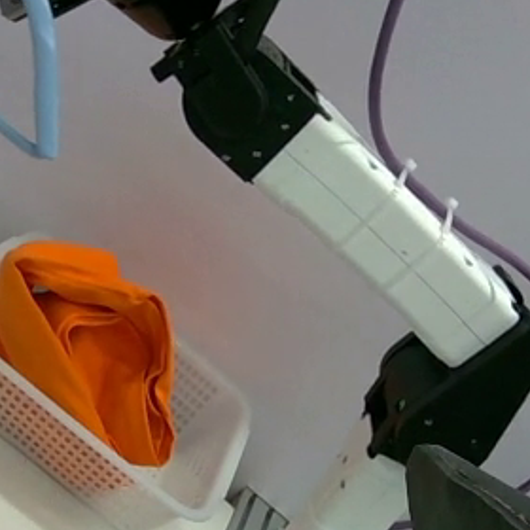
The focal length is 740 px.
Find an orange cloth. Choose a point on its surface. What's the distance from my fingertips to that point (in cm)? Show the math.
Where the fingertips would meet: at (192, 465), depth ≈ 14.9 cm
Orange cloth: at (84, 332), depth ≈ 73.2 cm
Ahead = object depth - fingertip depth = 73.2 - 14.9 = 58.3 cm
Right of the fingertips ≈ -10.3 cm
Down from the fingertips ≈ -5.7 cm
Distance = √(ahead² + right² + down²) = √(58.3² + (-10.3)² + (-5.7)²) = 59.5 cm
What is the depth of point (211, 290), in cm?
89.0
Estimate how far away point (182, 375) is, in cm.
92.3
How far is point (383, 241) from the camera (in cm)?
42.6
